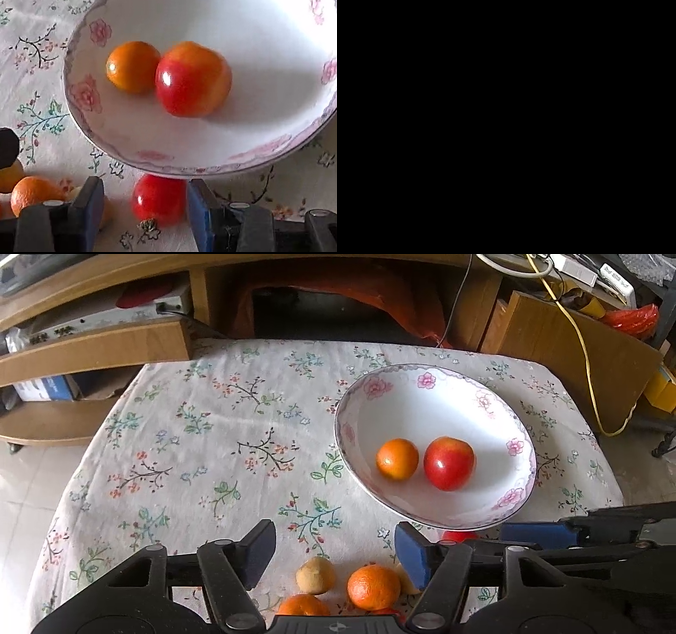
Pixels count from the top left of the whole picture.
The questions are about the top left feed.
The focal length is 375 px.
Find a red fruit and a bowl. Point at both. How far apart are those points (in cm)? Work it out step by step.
Red fruit: pixel (159, 199), depth ≈ 18.1 cm
Bowl: pixel (336, 33), depth ≈ 20.1 cm
Offset across the image ≈ 14.0 cm
Depth offset = 20.1 − 18.1 = 2.0 cm
Straight-line distance = √(offset across the image² + depth offset²) = √(14.0² + 2.0²) = 14.1 cm
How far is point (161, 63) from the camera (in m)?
0.21
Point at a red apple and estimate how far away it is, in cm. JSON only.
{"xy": [193, 79], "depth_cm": 19.7}
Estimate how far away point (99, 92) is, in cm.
23.9
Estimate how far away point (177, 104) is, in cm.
20.5
